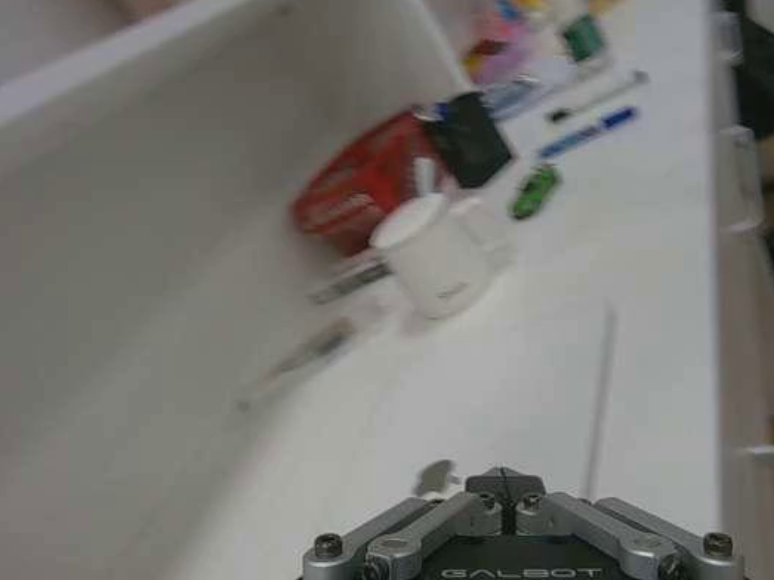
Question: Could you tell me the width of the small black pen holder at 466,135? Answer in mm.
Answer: 90

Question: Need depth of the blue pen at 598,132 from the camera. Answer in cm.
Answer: 72.5

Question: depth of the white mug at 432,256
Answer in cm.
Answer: 54.5

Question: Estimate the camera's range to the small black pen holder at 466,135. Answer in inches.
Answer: 30.7

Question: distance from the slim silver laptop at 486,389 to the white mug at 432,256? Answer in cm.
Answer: 16.5

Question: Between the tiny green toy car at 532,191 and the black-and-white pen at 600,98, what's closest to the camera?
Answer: tiny green toy car

